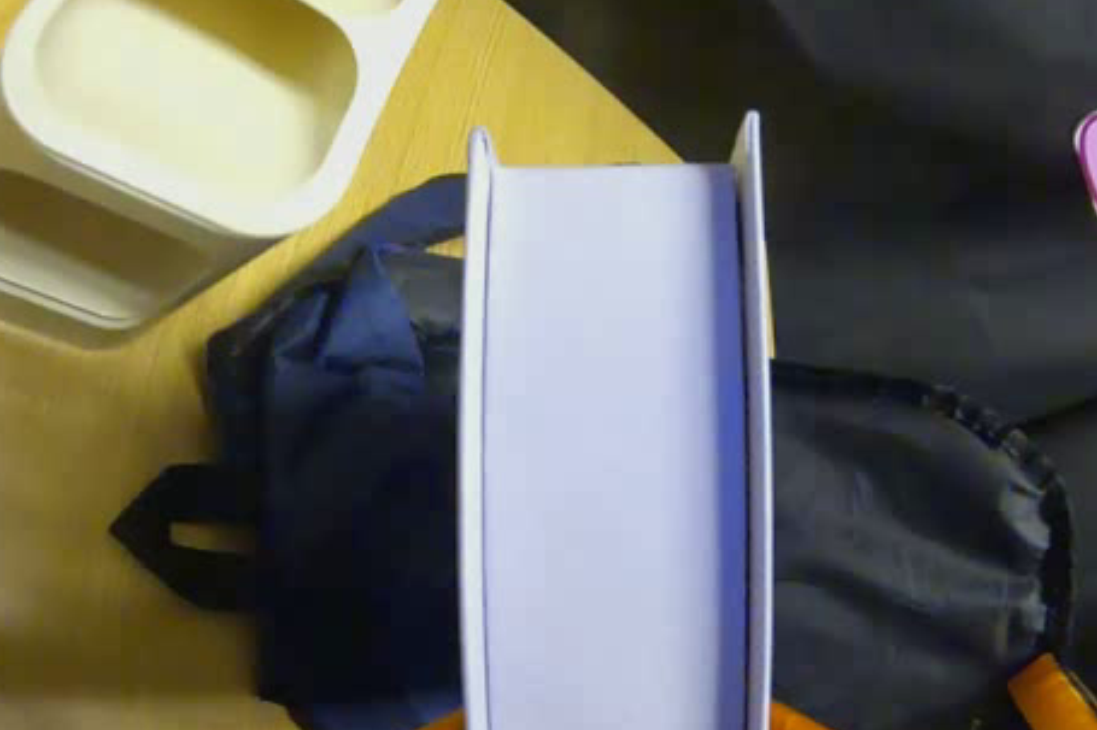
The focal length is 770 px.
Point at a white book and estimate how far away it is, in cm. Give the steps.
Location: (616, 307)
Edge pixels: (464, 603), (767, 603)
Span in pixels = 767 - 464 = 303 px
Actual span: about 4.0 cm
Depth = focal length * actual span / span in pixels = 770 * 4.0 / 303 = 10.2 cm
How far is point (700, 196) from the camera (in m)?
0.10
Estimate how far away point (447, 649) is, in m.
0.29
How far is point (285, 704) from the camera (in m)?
0.26
